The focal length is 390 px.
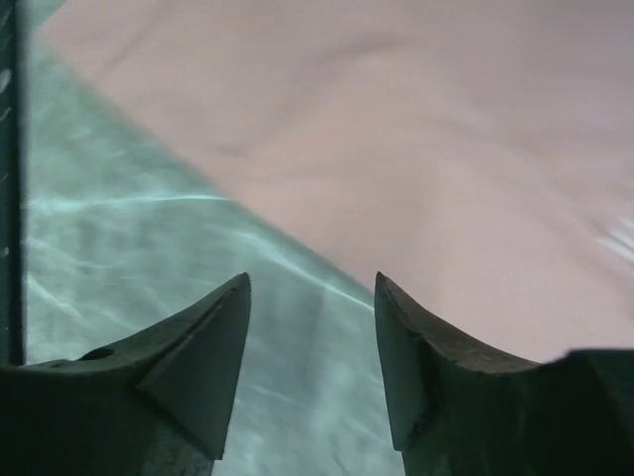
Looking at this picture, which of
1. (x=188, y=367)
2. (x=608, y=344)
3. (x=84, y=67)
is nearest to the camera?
(x=188, y=367)

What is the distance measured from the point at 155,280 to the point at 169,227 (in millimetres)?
30

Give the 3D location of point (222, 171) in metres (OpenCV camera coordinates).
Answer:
(-0.049, -0.031, 0.187)

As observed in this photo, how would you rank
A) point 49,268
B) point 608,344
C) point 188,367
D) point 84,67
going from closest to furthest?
point 188,367
point 84,67
point 49,268
point 608,344

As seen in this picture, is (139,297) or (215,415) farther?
(139,297)

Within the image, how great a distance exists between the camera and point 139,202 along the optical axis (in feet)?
0.61

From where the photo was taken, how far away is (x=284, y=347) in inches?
8.68

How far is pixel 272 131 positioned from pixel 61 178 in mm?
101

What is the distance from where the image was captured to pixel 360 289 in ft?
0.70

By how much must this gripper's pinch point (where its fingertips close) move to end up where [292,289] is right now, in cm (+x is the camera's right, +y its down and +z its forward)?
(-1.2, 1.0, 6.1)

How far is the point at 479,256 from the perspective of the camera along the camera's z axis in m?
0.22

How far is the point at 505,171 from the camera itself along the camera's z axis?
203 mm

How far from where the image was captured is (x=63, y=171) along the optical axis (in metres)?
0.18

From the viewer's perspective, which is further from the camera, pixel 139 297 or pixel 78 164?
pixel 139 297

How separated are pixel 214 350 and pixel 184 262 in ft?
0.35

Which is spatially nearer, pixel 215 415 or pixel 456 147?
pixel 215 415

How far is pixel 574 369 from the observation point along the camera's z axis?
34 mm

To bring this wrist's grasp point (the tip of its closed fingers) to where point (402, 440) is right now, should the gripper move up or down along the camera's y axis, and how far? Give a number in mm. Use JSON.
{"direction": "down", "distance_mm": 32}

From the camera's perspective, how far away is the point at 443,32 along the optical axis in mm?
179

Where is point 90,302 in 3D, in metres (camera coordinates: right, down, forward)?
(-0.121, 0.035, 0.200)

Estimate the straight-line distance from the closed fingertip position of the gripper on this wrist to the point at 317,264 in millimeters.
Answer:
58

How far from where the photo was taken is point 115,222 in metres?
0.19

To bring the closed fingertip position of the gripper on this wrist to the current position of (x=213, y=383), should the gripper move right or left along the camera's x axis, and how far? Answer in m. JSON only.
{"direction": "left", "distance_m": 0.024}

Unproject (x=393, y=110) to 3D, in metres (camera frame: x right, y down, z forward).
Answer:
(0.033, -0.060, 0.187)

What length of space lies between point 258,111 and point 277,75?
18 mm

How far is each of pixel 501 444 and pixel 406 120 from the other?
16.4 centimetres

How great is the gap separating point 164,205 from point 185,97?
5.2cm
